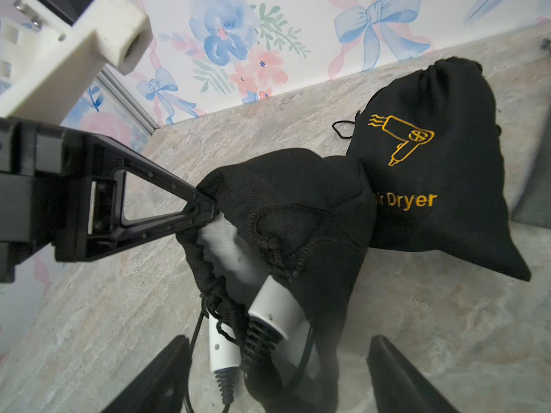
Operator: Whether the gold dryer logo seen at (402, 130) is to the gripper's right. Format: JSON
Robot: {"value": true}
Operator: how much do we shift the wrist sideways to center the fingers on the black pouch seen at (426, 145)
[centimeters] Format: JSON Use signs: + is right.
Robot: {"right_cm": 15.7}
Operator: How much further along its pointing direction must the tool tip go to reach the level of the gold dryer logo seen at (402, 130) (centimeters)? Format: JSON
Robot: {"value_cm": 23.1}
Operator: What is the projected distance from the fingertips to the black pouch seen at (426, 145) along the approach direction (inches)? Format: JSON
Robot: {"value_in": 8.1}
